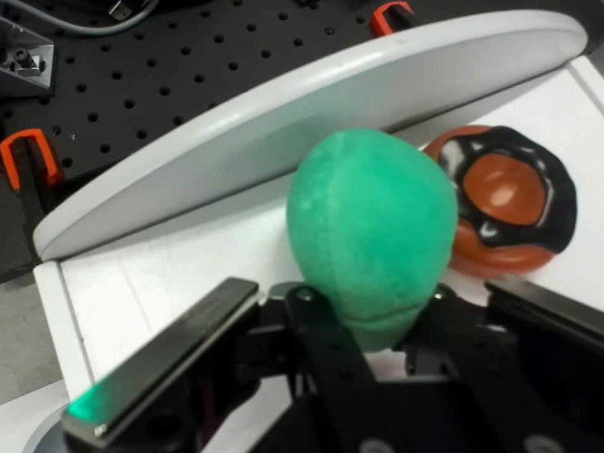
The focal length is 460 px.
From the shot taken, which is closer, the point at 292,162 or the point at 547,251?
the point at 547,251

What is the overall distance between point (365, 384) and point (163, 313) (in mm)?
103

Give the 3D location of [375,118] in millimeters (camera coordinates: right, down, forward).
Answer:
(29, -43, 186)

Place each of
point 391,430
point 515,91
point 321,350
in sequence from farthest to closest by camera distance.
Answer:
point 515,91, point 321,350, point 391,430

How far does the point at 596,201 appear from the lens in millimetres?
202

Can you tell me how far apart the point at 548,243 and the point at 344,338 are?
0.10 metres

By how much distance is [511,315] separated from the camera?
12.1 centimetres

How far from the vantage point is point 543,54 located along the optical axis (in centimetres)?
20.4

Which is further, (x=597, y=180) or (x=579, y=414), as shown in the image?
(x=597, y=180)

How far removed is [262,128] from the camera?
15.2 cm

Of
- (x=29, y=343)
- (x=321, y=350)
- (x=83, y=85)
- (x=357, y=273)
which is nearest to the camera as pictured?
(x=321, y=350)

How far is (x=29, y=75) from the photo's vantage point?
0.972ft

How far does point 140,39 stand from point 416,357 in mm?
306

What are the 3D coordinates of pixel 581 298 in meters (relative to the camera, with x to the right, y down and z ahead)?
(0.108, 0.028, 0.187)

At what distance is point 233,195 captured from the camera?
0.19 meters

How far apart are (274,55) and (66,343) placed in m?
0.24

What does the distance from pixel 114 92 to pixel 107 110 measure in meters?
0.01

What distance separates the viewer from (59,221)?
6.17 inches

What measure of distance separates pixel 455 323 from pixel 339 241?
0.115ft

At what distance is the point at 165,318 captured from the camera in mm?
169

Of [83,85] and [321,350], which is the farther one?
[83,85]

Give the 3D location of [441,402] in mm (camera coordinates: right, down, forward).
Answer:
(27, 34, 93)

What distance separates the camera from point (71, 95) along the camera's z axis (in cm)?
30.2
